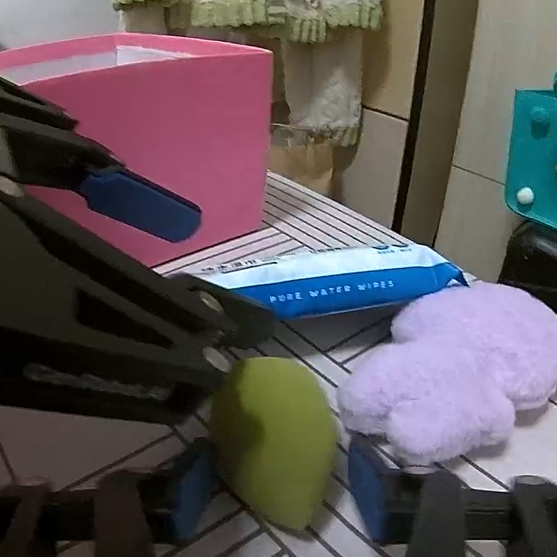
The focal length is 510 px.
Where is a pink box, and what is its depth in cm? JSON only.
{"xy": [182, 109], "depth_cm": 22.0}
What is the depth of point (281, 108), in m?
1.242
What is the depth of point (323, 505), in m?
0.154
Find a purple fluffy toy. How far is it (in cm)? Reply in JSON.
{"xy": [476, 354], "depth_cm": 16.7}
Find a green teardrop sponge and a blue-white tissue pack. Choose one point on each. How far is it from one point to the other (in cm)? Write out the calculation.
Green teardrop sponge: at (273, 422), depth ≈ 14.0 cm
Blue-white tissue pack: at (329, 281), depth ≈ 18.8 cm
Difference across the image ≈ 4.9 cm
Depth difference = 18.8 - 14.0 = 4.8 cm
Straight-line distance = √(difference across the image² + depth difference²) = √(4.9² + 4.8²) = 6.9 cm
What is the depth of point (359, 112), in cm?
110.5
